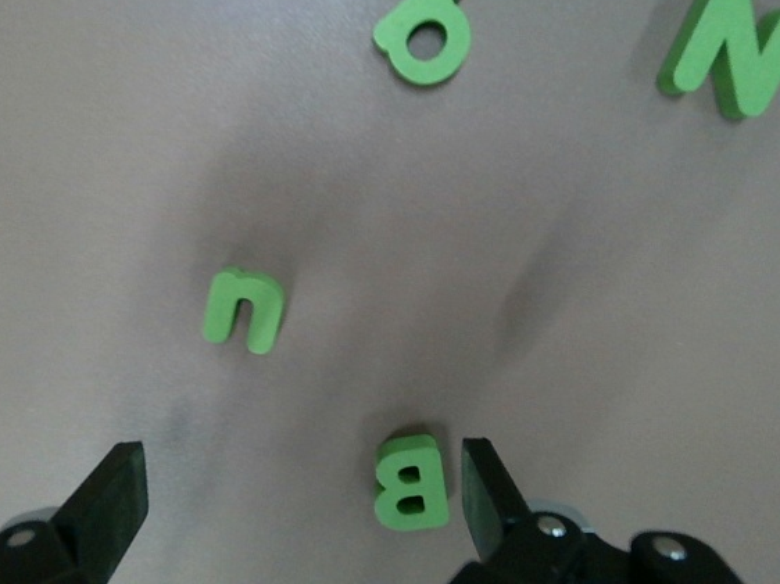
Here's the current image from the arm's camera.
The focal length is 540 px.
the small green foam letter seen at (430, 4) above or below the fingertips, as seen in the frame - above
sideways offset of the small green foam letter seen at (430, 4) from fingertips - 0.036 m to the right
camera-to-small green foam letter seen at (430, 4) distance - 0.148 m
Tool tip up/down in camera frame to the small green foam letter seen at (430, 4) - up
